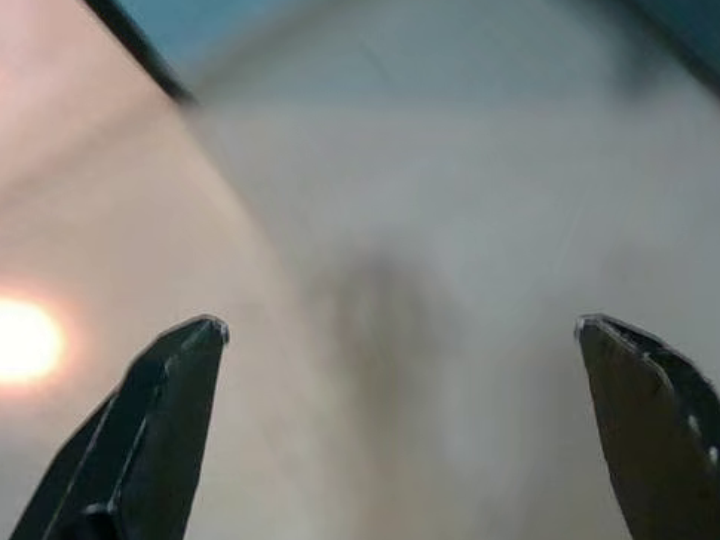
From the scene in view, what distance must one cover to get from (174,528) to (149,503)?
0.011 meters

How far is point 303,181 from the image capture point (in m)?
0.822

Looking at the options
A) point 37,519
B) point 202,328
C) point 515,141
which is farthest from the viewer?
point 515,141

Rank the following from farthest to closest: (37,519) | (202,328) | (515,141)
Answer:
(515,141), (202,328), (37,519)

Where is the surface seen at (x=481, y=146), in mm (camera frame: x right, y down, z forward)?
(161, -165, 792)

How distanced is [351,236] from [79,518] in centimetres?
72.2

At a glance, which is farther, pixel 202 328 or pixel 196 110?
pixel 196 110

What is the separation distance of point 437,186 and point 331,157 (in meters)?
0.152

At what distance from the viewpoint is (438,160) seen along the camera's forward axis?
79.6 cm

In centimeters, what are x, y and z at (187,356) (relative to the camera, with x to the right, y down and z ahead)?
(-2.7, 1.3, 9.4)

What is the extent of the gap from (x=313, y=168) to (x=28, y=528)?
2.556ft

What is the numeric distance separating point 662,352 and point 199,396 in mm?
73

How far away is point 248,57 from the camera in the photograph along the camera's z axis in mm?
911

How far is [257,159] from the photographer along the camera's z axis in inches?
33.59

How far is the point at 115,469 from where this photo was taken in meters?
0.071

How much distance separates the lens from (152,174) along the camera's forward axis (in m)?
0.890

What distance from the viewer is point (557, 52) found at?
2.639 ft

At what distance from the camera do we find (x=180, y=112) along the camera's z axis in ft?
3.000

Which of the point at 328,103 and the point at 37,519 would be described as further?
the point at 328,103

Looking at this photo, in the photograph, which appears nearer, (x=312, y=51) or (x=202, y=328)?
(x=202, y=328)

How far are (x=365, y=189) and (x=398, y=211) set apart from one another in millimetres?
55

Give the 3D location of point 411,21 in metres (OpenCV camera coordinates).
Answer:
(0.076, -0.366, 0.868)

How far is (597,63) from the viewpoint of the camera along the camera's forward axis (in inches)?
31.18
